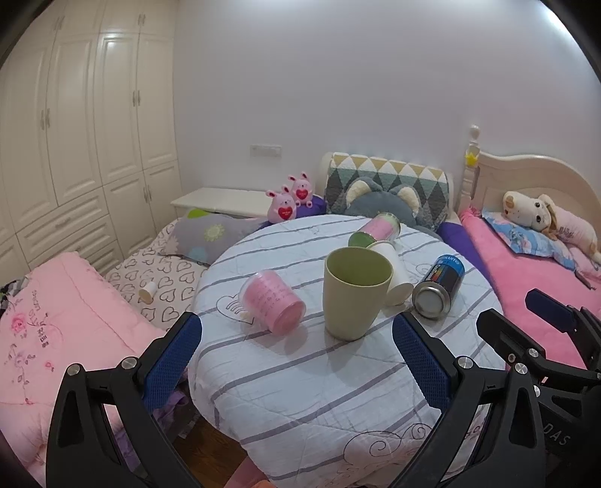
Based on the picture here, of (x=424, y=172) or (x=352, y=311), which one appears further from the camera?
(x=424, y=172)

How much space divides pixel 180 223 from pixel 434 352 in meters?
1.405

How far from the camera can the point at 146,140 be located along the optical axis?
4.614 ft

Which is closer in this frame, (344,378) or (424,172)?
(344,378)

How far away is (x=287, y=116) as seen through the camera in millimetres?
1251

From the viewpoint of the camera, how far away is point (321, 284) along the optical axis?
14.50 inches

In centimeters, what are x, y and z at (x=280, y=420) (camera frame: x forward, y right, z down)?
(18.1, -1.4, 17.2)

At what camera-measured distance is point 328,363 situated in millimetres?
240

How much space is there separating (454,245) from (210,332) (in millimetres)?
897

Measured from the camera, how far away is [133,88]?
1104mm

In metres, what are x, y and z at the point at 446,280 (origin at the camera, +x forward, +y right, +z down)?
(0.274, 0.214, 0.048)

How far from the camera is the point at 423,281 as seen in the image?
29.0 centimetres

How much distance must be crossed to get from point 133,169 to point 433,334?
1951 millimetres

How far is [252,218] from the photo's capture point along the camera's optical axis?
1.217 m

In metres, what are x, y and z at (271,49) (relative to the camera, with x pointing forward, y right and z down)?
(1.048, -0.151, -1.229)

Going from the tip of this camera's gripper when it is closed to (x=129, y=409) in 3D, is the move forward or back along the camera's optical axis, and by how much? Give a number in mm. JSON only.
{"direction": "back", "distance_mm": 91}

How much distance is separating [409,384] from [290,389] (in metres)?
0.133

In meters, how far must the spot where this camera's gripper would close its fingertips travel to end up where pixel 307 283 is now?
0.241

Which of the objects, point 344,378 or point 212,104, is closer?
point 344,378

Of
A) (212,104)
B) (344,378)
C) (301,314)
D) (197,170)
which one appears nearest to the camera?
(344,378)

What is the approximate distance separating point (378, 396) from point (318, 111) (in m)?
1.353

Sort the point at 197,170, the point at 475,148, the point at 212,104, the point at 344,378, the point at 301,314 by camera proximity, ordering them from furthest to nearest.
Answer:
the point at 197,170, the point at 212,104, the point at 475,148, the point at 301,314, the point at 344,378

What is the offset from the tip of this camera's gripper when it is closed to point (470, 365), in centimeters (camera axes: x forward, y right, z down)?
(-7.3, 6.4, 0.9)

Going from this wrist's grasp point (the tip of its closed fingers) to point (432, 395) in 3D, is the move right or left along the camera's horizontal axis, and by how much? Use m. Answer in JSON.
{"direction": "right", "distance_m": 0.052}

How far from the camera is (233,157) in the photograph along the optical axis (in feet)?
5.036

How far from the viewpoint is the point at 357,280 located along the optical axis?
0.285 m

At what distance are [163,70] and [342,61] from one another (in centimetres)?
144.7
